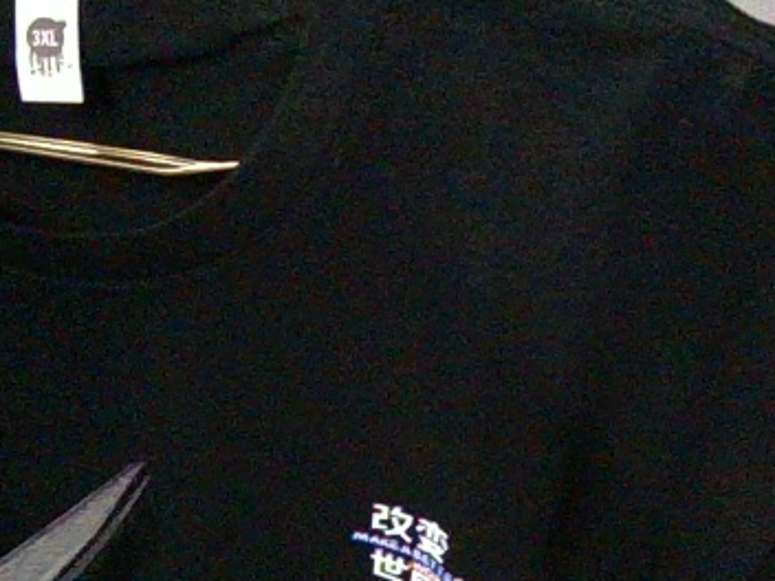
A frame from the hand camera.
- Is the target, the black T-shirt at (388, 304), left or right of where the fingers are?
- Left.
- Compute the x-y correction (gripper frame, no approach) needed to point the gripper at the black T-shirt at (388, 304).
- Left: 22 mm, down: 51 mm.
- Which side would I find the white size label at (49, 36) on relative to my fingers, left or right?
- Left.
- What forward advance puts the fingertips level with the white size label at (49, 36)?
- 178 mm.
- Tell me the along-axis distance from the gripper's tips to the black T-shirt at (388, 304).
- 145 mm.
